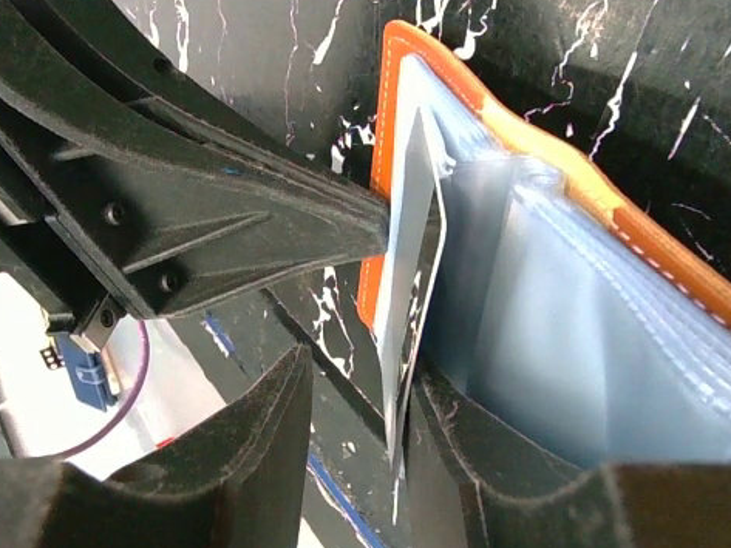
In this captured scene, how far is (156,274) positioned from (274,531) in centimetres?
12.7

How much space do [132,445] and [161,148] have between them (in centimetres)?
76.2

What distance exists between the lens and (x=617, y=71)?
0.12 meters

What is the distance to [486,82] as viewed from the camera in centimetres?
14.6

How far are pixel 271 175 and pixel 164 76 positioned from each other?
4.4cm

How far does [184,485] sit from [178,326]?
0.39m

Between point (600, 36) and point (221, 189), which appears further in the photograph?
point (221, 189)

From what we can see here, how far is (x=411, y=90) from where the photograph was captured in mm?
142

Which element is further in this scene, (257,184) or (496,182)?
(257,184)

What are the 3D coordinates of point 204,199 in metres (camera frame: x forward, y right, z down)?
(0.176, -0.047, -0.022)

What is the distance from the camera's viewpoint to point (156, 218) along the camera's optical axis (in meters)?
0.18

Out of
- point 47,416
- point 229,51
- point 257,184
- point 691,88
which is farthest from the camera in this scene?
point 47,416

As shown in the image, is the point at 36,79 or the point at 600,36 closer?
the point at 600,36

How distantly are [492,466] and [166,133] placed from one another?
12.8 centimetres

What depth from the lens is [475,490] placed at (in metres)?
0.06

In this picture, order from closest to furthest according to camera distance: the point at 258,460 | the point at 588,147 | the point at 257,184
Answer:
the point at 258,460 → the point at 588,147 → the point at 257,184

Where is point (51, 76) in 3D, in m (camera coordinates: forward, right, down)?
(0.149, -0.078, -0.049)

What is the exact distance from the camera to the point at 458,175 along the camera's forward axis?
0.12 metres

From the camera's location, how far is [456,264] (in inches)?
4.83

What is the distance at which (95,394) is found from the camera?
74.5 cm

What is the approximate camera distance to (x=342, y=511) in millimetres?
297

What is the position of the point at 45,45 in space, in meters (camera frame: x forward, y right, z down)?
(0.150, -0.080, -0.057)

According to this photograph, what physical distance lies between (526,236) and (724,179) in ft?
0.12
